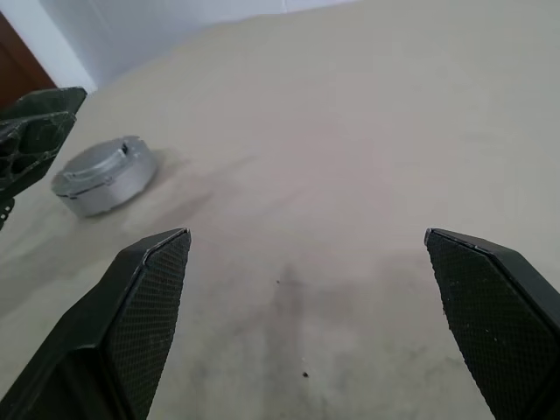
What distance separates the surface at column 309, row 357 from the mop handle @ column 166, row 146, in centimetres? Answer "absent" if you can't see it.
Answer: absent
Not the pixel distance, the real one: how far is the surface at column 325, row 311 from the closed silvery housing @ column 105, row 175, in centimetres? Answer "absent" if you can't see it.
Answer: 20.0
